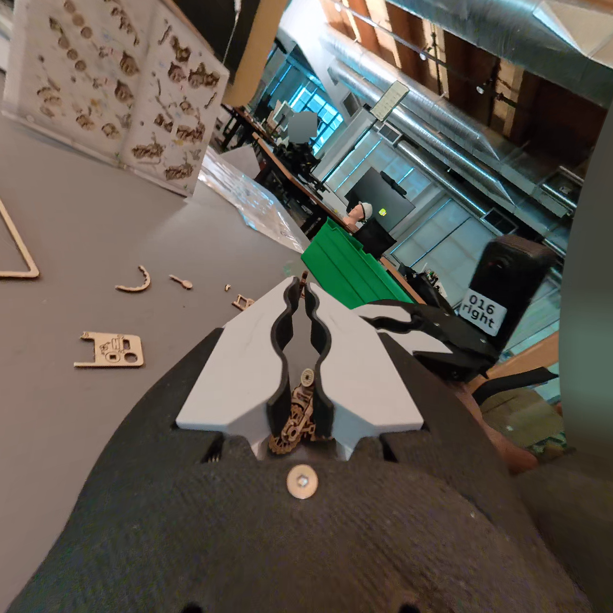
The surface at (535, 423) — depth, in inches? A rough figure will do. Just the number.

119

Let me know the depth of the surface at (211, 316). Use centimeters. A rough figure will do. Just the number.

23

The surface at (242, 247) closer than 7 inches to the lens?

Nope.

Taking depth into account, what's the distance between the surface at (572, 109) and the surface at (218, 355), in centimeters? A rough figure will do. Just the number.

457

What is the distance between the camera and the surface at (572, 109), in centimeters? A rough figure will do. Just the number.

282

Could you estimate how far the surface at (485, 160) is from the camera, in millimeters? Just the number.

4003

